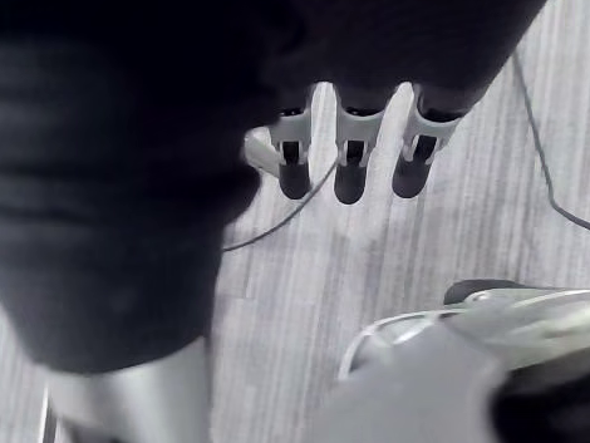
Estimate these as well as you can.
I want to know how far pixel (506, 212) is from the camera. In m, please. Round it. The camera is 0.59 m from pixel (506, 212).
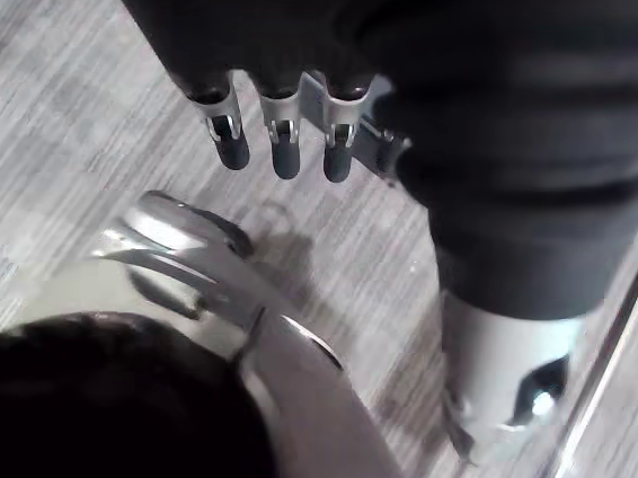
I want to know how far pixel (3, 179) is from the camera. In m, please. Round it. The camera is 0.49 m from pixel (3, 179).
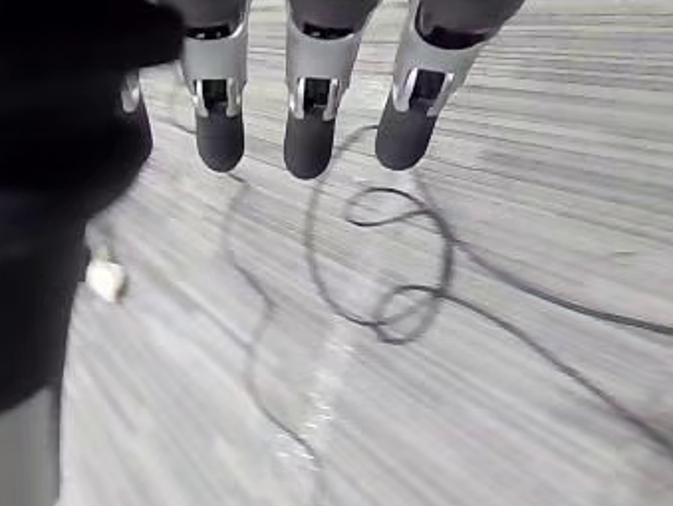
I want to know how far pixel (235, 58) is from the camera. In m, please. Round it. The camera is 0.14 m from pixel (235, 58).
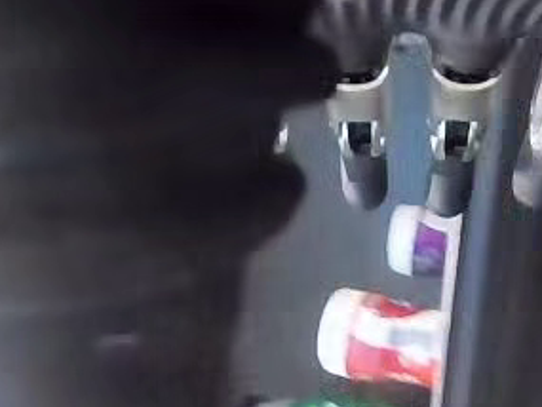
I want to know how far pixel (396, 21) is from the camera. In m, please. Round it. The camera is 0.08 m from pixel (396, 21).
